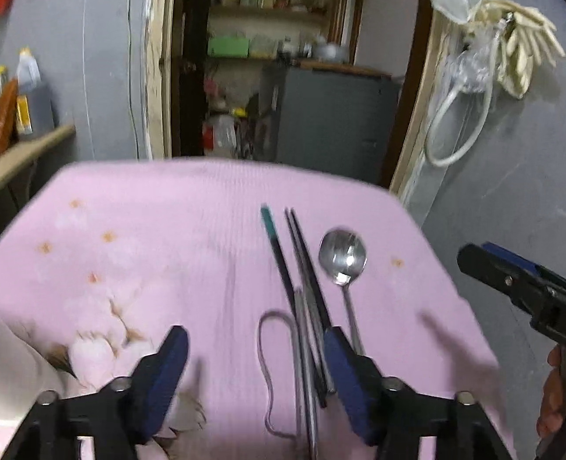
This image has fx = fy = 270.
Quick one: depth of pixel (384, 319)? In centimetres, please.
About 18.3 centimetres.
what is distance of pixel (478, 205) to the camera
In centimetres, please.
Close to 58.5 centimetres.
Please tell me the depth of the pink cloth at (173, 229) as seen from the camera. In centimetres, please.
The depth is 21.9 centimetres.
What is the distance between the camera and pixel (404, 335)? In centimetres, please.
17.4 centimetres, roughly.
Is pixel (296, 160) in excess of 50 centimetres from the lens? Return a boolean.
true
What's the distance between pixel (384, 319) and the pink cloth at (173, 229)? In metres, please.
They're about 0.185 metres apart.
